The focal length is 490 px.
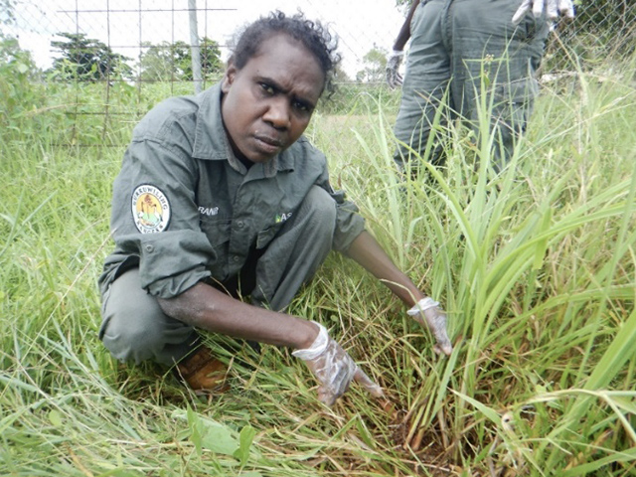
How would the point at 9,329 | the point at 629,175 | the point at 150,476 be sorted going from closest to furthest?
the point at 150,476
the point at 629,175
the point at 9,329

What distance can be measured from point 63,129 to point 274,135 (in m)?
2.44

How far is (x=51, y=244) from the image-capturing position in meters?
1.90

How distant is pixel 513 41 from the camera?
196 cm

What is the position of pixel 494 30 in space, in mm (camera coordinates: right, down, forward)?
(708, -836, 1967)

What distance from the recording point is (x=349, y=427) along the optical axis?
1.11m

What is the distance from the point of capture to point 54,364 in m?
1.29

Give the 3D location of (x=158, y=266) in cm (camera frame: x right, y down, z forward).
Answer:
(-38, 7, 118)

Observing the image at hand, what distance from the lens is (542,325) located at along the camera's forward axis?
1.14 m

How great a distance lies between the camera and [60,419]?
1010 millimetres

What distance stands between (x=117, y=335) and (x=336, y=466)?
682mm

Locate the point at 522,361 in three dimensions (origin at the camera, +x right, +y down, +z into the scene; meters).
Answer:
(0.48, 0.29, 1.16)

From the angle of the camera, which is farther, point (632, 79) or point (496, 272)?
point (632, 79)

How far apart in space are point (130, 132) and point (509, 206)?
2872 millimetres

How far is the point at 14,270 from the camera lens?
5.92 feet

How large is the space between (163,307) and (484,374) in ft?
2.62

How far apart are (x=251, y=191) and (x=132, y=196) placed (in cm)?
36

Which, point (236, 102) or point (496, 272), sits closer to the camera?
point (496, 272)

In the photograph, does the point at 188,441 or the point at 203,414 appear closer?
the point at 188,441

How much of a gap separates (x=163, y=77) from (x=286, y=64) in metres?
2.88

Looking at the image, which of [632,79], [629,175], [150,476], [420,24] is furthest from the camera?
[420,24]

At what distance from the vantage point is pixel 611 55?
5.96 feet

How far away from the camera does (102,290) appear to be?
4.89 ft
